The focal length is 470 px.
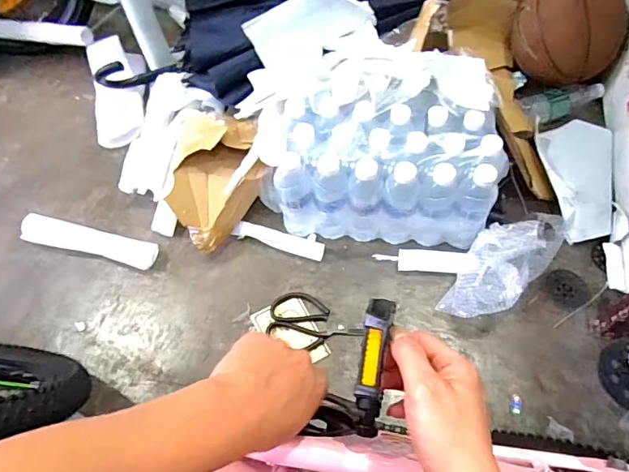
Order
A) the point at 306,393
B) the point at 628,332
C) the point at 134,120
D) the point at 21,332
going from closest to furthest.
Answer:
the point at 306,393, the point at 628,332, the point at 21,332, the point at 134,120

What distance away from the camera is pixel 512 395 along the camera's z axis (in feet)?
2.451

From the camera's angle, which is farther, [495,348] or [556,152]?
[556,152]

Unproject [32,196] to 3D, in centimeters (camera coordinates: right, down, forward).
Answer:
(-58.0, -8.1, 100.9)

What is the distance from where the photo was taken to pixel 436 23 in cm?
77.0

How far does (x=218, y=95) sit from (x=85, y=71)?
41.6 cm

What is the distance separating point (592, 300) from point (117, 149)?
102.1 cm

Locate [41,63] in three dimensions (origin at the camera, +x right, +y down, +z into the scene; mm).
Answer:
(-664, -422, 1194)

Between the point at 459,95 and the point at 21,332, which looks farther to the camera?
the point at 21,332

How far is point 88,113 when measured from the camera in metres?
1.110

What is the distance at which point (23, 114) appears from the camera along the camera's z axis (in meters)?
1.120

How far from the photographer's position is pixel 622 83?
94.2 cm

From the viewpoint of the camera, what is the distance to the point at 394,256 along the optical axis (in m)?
0.879

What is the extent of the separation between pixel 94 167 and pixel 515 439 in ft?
3.161

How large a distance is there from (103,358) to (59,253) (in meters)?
0.244

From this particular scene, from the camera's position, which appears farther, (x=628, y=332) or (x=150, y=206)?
(x=150, y=206)

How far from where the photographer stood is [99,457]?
25.1cm

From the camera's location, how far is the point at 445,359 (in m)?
0.350

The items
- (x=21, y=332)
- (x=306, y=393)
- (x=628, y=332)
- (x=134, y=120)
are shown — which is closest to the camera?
(x=306, y=393)

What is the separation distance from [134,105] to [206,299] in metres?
0.499

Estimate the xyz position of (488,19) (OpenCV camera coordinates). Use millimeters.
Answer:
(430, -534, 1119)

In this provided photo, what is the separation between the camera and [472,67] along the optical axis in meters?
0.776

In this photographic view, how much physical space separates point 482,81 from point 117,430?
2.432 ft
